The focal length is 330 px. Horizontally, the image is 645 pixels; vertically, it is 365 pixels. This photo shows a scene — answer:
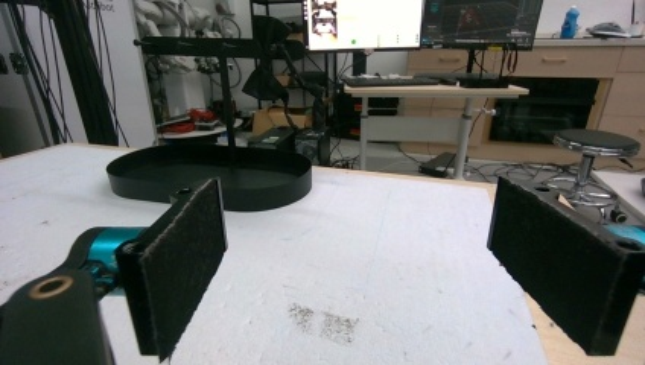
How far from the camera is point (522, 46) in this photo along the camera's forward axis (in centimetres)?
161.5

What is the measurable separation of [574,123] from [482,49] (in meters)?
1.140

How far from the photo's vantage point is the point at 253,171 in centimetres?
52.1

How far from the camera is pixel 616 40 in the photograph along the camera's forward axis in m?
2.033

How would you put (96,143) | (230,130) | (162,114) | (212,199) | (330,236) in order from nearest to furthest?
(212,199) < (330,236) < (230,130) < (96,143) < (162,114)

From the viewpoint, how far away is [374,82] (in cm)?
154.9

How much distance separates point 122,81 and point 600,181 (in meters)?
2.890

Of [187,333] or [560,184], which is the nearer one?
[187,333]

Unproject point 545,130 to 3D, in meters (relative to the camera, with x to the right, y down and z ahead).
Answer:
(1.603, -0.373, 2.360)

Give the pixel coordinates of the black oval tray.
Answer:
(206,174)

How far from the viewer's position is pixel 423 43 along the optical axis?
1760 mm

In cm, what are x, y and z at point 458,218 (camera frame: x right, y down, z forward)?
(15.4, 4.1, 37.4)

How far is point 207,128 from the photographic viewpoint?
2.950 metres

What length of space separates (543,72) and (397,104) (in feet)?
3.298

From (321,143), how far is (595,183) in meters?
1.477

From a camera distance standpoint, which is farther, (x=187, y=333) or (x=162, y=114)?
(x=162, y=114)

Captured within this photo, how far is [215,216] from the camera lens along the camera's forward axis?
0.095 metres

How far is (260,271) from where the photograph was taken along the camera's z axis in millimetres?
289
